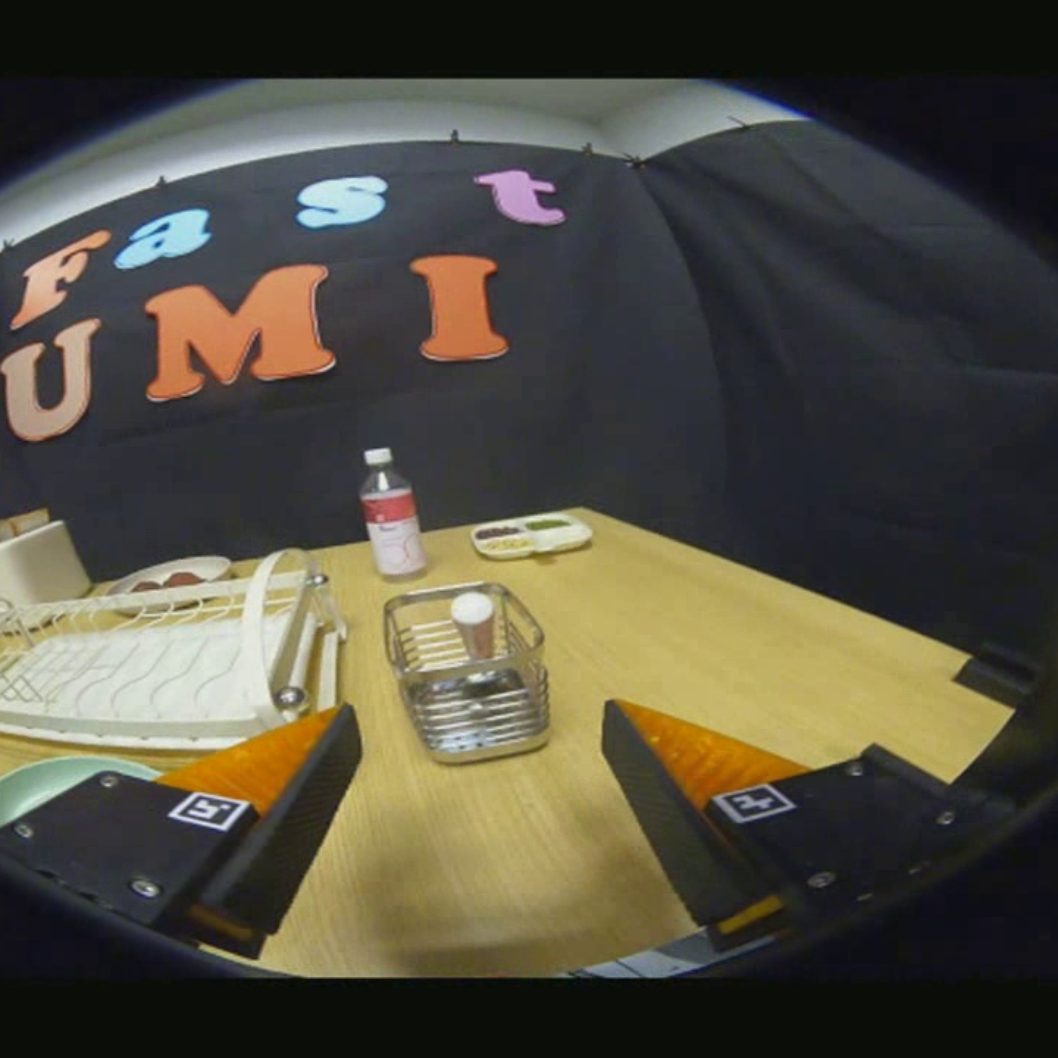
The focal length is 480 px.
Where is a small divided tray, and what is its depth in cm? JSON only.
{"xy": [532, 535], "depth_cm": 65.2}
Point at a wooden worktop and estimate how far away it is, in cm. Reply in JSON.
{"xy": [760, 661], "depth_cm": 30.6}
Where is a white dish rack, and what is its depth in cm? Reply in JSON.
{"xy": [128, 669], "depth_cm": 37.1}
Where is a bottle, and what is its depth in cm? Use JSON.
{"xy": [393, 517], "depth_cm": 54.3}
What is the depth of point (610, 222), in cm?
72.7
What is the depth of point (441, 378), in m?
0.771
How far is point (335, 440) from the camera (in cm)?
76.8
